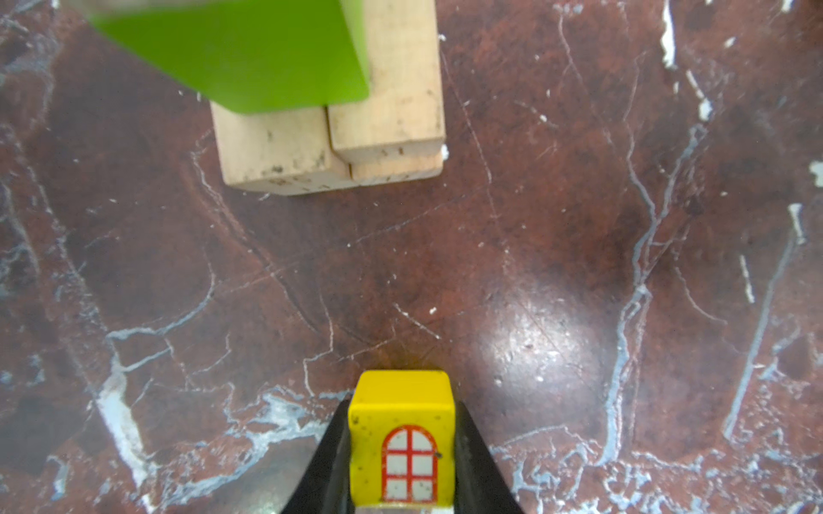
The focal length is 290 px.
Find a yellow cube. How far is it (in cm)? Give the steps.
Position in the image: (401, 409)
Endpoints: (351, 439), (454, 439)
Span in pixels = 454 − 351 = 103 px
True span ≈ 2.8 cm
Distance = focal length × true span ÷ span in pixels = 290 × 2.8 ÷ 103 = 7.9 cm
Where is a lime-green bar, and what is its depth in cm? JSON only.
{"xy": [264, 56], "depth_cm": 4.3}
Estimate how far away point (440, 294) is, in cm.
9.5
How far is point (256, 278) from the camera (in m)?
0.095
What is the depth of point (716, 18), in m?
0.085
